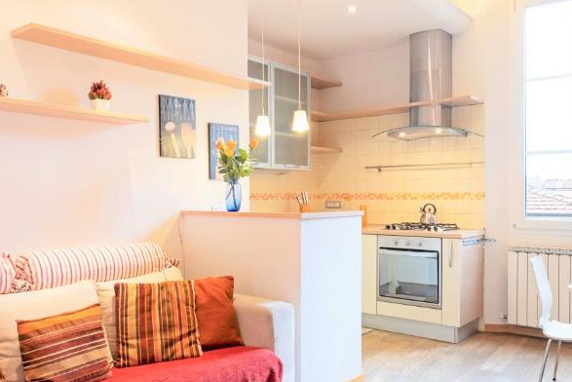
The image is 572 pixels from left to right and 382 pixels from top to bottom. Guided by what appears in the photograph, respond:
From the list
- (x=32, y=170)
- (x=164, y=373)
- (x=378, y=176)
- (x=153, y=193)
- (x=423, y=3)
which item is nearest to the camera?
(x=164, y=373)

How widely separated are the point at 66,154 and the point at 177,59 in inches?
33.5

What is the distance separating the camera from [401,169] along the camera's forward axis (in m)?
5.18

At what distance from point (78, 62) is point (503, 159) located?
3.50 meters

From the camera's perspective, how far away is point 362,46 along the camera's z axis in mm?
5262

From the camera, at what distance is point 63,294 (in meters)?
2.33

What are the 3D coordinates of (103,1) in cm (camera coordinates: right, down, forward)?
(-107, -111, 298)

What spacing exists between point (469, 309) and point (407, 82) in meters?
2.25

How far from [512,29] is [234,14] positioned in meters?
2.40

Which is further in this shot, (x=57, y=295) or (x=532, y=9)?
(x=532, y=9)

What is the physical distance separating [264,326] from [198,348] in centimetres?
35

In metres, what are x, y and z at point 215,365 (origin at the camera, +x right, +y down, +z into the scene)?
(-0.31, 0.78, 2.31)

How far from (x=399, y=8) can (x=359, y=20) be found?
390 mm

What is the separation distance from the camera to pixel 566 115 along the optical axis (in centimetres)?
424

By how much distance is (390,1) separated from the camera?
4.04 metres

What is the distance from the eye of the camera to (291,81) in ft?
16.5

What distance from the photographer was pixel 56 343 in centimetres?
209

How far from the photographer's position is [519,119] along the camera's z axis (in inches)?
175

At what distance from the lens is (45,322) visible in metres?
2.14

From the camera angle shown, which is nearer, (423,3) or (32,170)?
(32,170)

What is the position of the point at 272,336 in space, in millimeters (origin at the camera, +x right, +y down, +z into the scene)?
(-71, 730, 2605)

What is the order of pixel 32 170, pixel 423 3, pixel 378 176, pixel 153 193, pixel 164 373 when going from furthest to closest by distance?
pixel 378 176 > pixel 423 3 > pixel 153 193 > pixel 32 170 > pixel 164 373

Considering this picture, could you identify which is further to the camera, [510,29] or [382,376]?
[510,29]
